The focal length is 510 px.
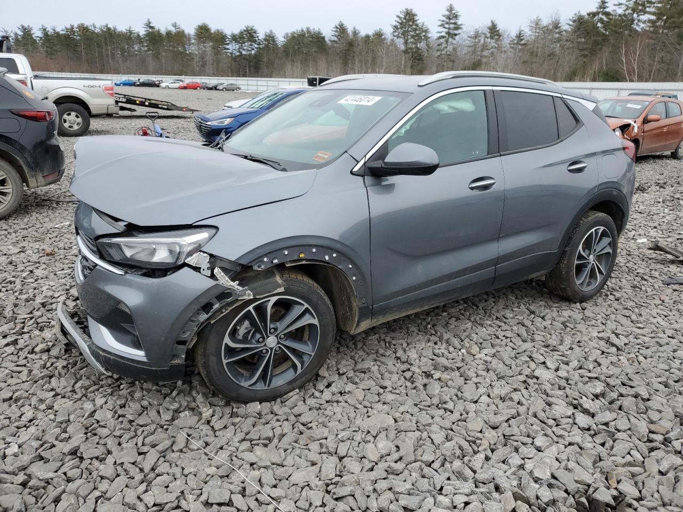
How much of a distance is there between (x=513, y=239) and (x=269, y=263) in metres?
1.89

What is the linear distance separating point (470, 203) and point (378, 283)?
2.71ft

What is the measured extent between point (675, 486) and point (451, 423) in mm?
1068

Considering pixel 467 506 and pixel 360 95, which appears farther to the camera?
pixel 360 95

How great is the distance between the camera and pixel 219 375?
106 inches

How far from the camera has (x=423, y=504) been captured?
2.29 m

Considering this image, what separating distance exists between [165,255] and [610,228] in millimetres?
3592

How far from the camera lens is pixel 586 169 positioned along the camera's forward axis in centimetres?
391

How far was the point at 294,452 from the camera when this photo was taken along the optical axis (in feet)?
8.53

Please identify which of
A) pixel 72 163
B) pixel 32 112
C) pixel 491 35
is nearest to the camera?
pixel 32 112

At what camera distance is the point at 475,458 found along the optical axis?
101 inches

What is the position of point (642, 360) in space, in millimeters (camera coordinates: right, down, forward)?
(2049, 715, 3484)

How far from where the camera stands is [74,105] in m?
13.2

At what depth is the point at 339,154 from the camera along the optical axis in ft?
9.64

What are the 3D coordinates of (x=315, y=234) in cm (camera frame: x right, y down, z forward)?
(-14, -11, 265)

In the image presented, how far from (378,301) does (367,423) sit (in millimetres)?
699

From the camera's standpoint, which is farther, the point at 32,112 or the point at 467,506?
the point at 32,112

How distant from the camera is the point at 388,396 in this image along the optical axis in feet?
10.0

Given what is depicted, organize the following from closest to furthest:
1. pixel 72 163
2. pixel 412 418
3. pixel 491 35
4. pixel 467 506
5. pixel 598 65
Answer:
1. pixel 467 506
2. pixel 412 418
3. pixel 72 163
4. pixel 598 65
5. pixel 491 35

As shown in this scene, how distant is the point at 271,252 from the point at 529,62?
72025mm

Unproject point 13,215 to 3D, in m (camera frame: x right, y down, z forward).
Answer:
(-4.16, -0.52, 6.48)

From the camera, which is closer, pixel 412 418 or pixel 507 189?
pixel 412 418

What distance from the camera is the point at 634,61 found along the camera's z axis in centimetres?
5475
